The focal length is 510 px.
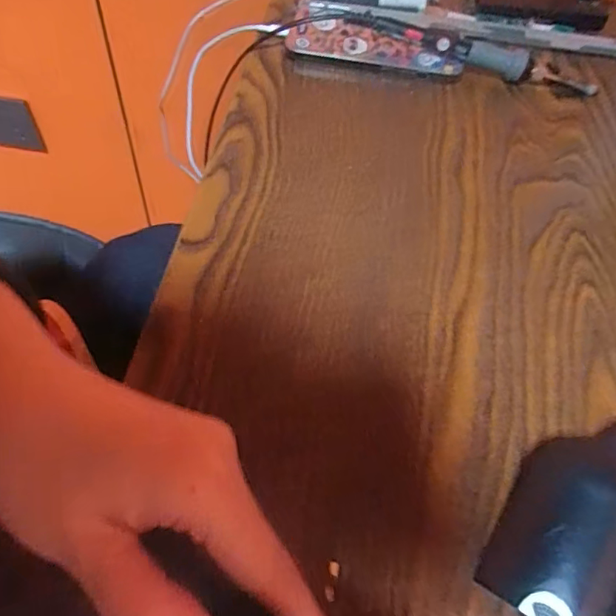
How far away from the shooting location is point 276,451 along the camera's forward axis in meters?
0.24

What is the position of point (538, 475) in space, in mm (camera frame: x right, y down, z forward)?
(100, 73, 235)

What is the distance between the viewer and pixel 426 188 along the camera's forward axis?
33.1cm

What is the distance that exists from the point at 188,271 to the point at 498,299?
0.17m

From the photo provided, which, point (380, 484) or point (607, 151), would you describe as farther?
point (607, 151)

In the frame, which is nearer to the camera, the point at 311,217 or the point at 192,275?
the point at 192,275

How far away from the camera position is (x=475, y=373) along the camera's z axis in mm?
270

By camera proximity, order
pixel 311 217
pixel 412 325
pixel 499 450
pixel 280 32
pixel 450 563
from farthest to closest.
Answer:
pixel 280 32 → pixel 311 217 → pixel 412 325 → pixel 499 450 → pixel 450 563

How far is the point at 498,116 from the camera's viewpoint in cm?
37.8

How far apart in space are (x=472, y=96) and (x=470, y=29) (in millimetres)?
83

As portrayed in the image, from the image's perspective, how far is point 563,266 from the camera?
30.8 centimetres

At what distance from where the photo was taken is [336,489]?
23.5cm

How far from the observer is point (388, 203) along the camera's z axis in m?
0.32

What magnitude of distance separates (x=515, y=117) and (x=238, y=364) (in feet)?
0.91

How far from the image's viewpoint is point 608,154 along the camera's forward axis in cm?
36.5

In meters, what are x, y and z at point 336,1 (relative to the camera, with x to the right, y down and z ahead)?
(0.023, -0.263, 0.435)

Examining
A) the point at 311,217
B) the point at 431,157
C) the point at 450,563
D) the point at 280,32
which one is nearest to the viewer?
the point at 450,563

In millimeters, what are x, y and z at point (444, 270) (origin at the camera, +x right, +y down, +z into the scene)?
(78, -22, 302)

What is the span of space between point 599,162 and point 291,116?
8.38 inches

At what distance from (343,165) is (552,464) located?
207mm

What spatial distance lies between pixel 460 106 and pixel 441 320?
0.19 meters

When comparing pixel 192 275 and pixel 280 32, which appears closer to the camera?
pixel 192 275

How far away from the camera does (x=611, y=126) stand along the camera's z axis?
0.38m
